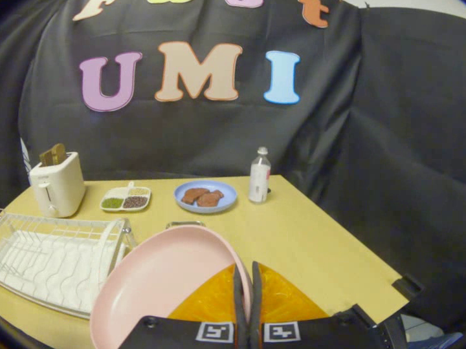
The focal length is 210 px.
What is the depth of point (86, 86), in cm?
64.8
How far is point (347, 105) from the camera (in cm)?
101.6
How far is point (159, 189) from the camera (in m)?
0.73
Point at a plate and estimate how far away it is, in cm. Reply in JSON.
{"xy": [211, 185], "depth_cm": 76.6}
